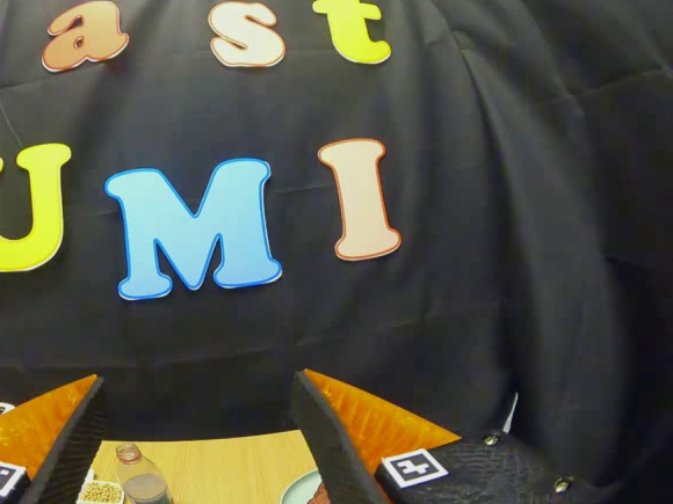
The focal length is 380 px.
The camera is separated from point [326, 45] by 913 millimeters.
The Euclidean distance from point [274, 358] to point [326, 45] measures 946 millimeters.
Going straight from point [15, 150] to point [344, 172] covers 812 millimeters.
Point [274, 358] has a depth from the camera of 839 millimeters.
Comparing point [458, 293] with point [294, 446], the object at greater depth is point [458, 293].
Point [338, 351] has a depth from the camera of 884 millimeters.
